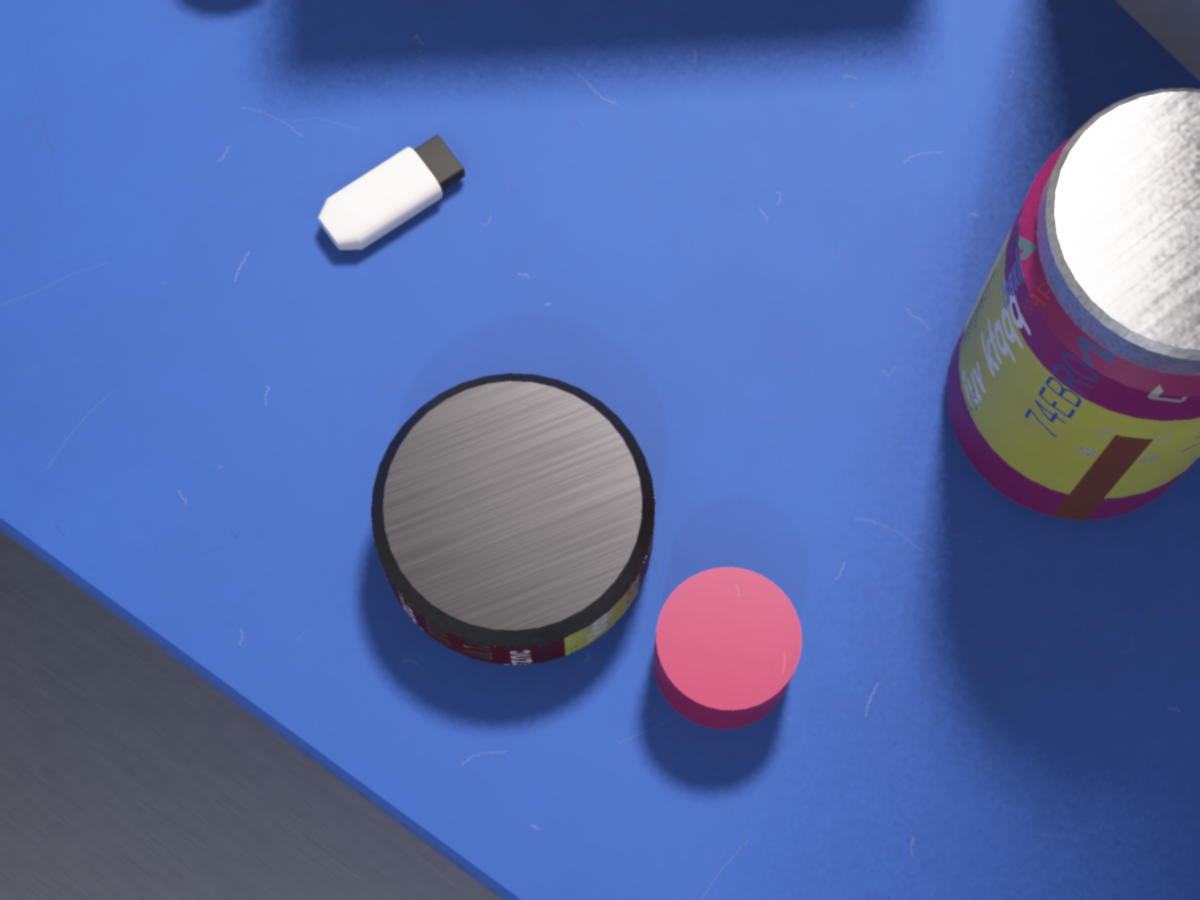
From the camera, how far is the can at column 514, row 518? In centimetres, please. Answer: approx. 60.6 centimetres
Where along the depth axis is the plug at column 390, row 194, counting from the camera? In centimetres, please. Answer: approx. 66.3 centimetres
How much distance lies between the can at column 514, row 518 and the plug at column 390, row 194, point to point? In centimetres, please. Answer: approx. 12.5 centimetres
I'd like the distance from the camera to the surface at column 715, row 886. In centimetres, please. Answer: approx. 60.8 centimetres
Report the depth value at the surface at column 475, row 466. In centimetres, please. Answer: approx. 61.0 centimetres
How far apart are the surface at column 1191, row 21 and the cylinder at column 726, row 647 in real space, point to point? In centimetres, please. Answer: approx. 26.2 centimetres
What's the distance to the surface at column 1191, row 21 from the camera position? In centimetres, please. Answer: approx. 66.9 centimetres
how far away is the cylinder at column 726, row 647 from the camera in this shot
In centimetres, please. Answer: approx. 59.7 centimetres
